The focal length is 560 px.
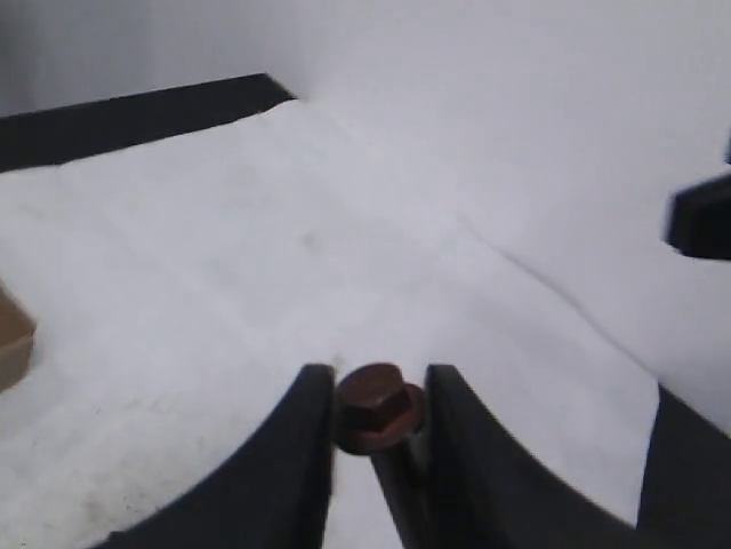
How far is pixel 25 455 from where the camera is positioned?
0.326 meters

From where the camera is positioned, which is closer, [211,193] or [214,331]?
[214,331]

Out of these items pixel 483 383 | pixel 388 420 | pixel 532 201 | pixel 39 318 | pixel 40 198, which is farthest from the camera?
pixel 532 201

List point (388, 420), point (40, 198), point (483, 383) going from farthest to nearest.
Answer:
point (483, 383) > point (40, 198) > point (388, 420)

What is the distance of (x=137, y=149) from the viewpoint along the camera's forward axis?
1.811 feet

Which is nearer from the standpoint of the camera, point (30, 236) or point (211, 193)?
point (30, 236)

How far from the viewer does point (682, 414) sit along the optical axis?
643 millimetres

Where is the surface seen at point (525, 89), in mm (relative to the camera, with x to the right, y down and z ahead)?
(165, -165, 586)

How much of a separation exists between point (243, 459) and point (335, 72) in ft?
2.199

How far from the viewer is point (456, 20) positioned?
589 mm

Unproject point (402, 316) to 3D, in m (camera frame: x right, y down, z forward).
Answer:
(0.036, 0.065, 0.555)

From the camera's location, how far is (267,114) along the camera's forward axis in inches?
26.73

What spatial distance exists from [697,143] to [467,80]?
23.1 cm

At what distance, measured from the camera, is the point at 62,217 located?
1.498 feet

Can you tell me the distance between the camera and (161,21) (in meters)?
0.820

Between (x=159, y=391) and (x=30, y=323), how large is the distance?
9.2 centimetres

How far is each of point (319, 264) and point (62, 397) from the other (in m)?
0.255

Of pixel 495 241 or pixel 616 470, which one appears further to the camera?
pixel 495 241

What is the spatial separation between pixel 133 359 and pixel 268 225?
0.666 ft

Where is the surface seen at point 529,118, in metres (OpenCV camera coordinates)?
(0.172, -0.139, 0.598)

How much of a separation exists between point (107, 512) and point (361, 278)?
0.307 metres

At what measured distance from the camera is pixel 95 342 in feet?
1.298

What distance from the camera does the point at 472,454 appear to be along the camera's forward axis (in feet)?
0.272
